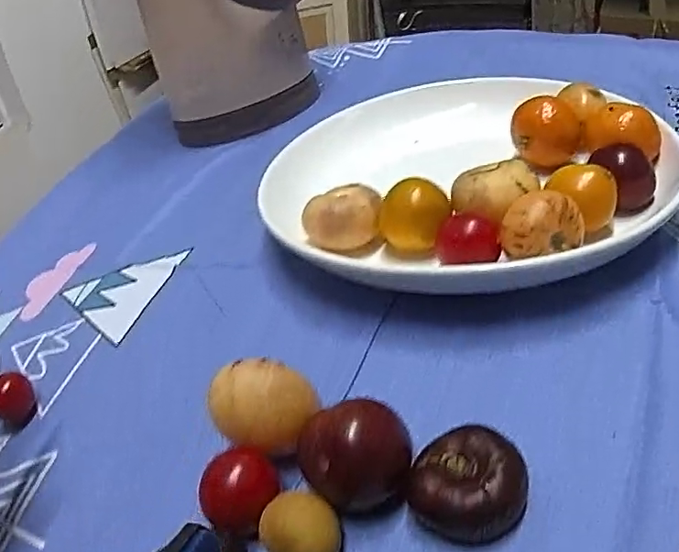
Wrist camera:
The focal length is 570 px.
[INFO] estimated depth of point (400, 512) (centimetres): 19.2
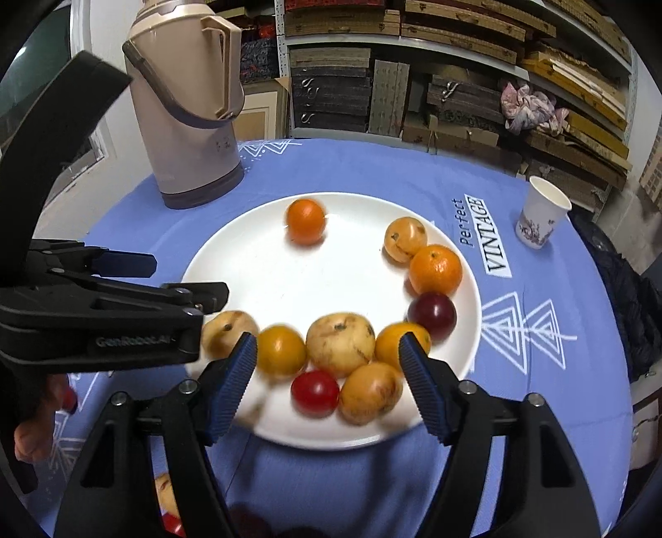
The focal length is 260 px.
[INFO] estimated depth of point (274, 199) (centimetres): 34.8
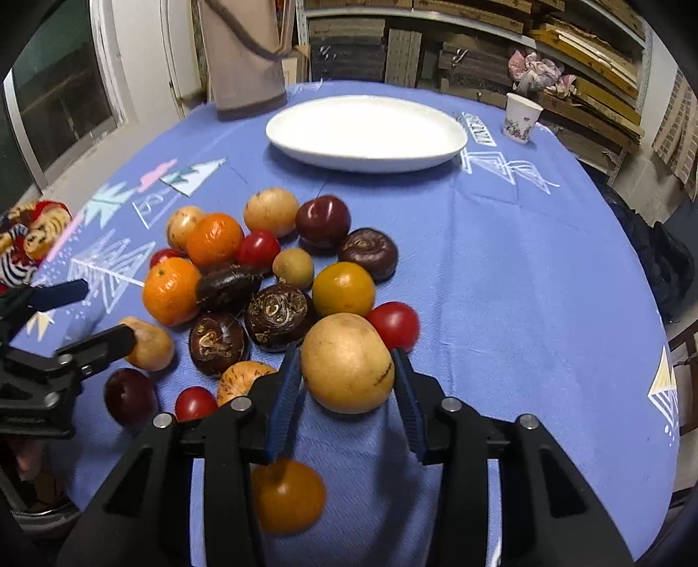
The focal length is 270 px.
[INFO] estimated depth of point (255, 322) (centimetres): 14.9
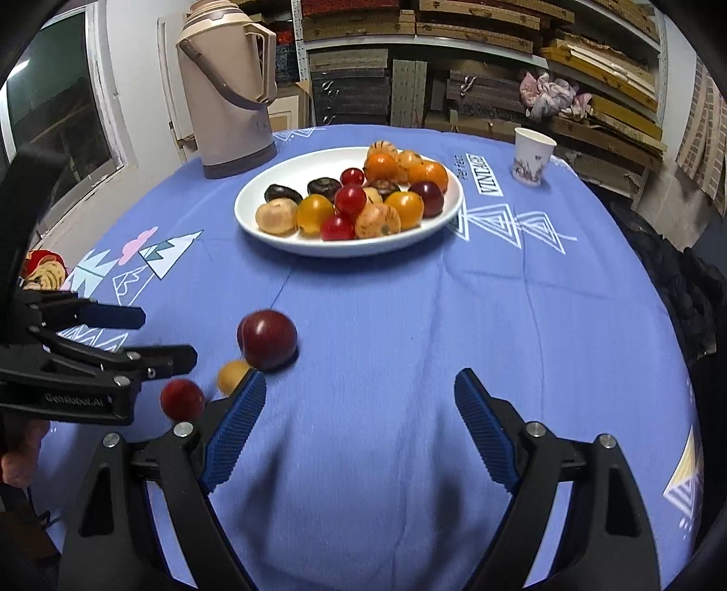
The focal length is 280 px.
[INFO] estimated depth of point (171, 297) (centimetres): 23.9
